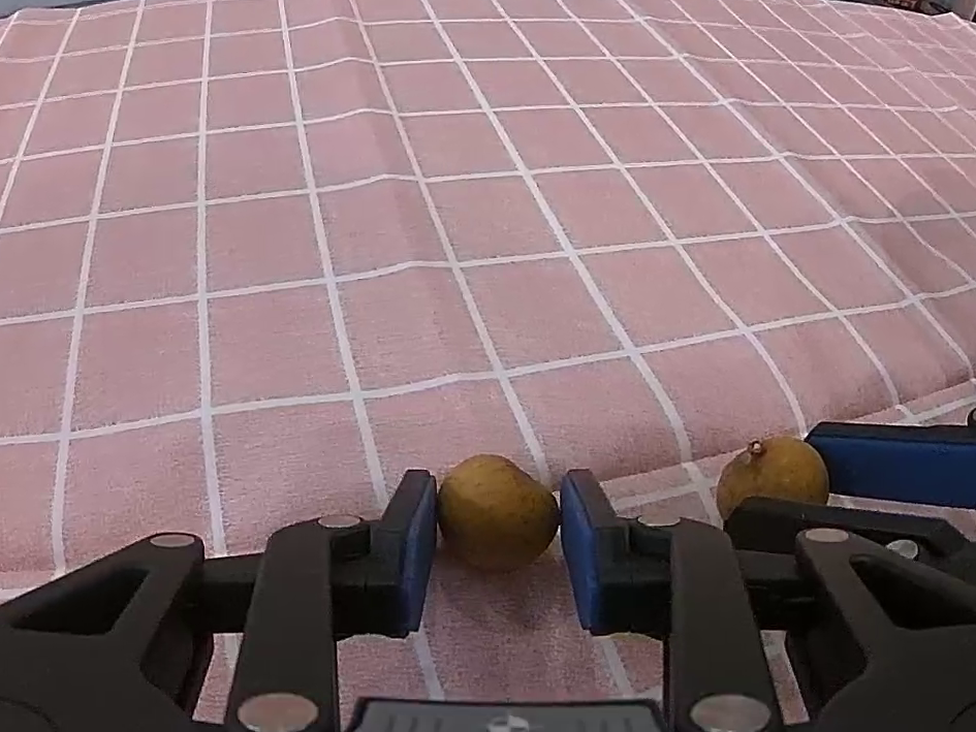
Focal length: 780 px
the pink checked cloth seen at 29,294 distance from viewpoint ... 21 cm
the yellow-green fruit seen at 500,518 z-depth ... 16 cm
